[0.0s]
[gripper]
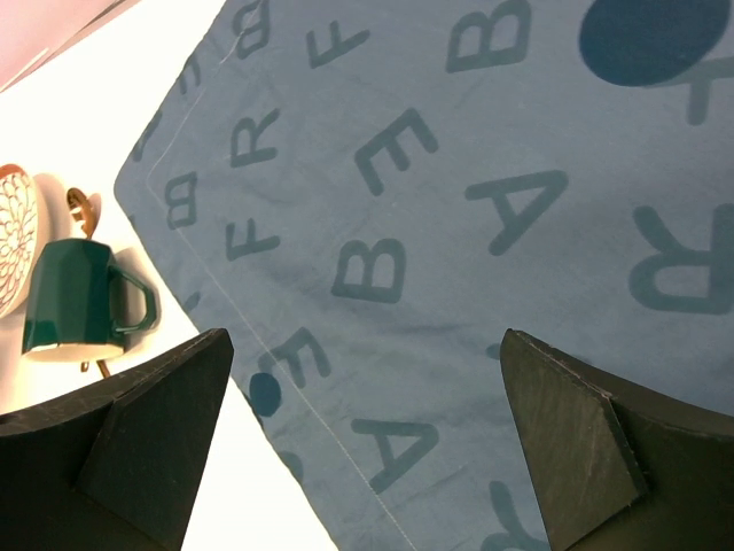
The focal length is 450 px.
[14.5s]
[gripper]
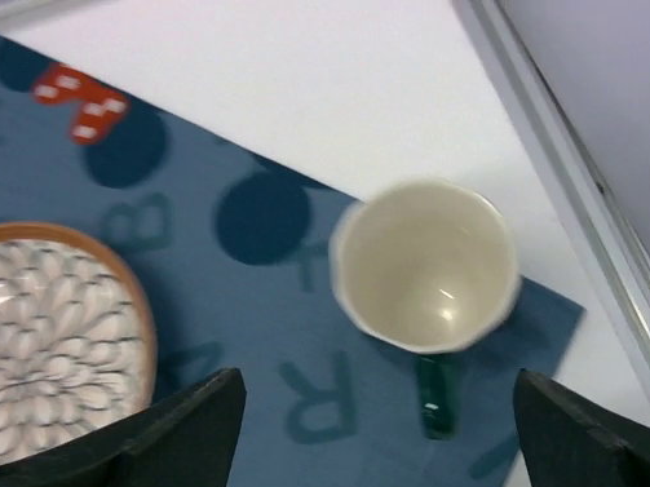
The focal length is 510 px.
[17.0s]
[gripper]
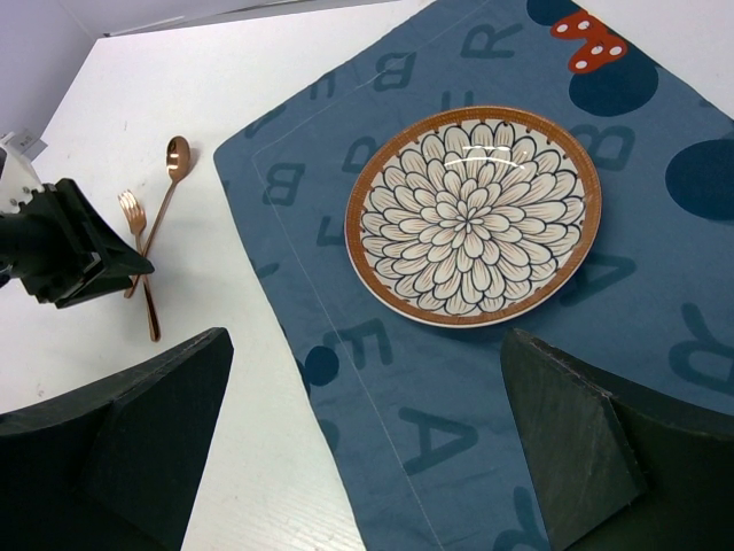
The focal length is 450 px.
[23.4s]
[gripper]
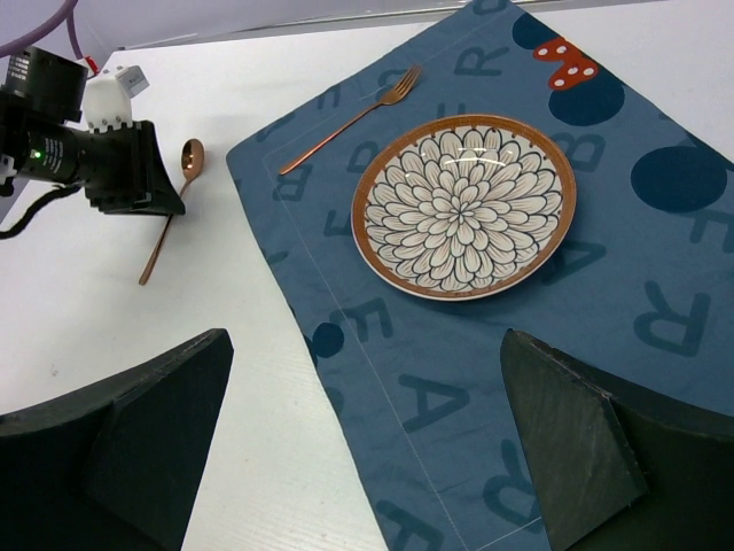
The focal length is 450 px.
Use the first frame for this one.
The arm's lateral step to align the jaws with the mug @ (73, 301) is twenty-seven centimetres to the left.
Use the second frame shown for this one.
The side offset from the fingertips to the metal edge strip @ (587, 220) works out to fifteen centimetres to the right.
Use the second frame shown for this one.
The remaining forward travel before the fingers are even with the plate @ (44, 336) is twelve centimetres.
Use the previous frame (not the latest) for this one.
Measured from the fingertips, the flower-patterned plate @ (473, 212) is twenty-seven centimetres away.
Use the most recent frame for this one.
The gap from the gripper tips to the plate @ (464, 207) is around thirty-two centimetres.
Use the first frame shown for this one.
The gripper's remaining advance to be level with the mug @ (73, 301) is seventeen centimetres.
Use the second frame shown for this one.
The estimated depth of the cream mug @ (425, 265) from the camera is twenty-six centimetres.
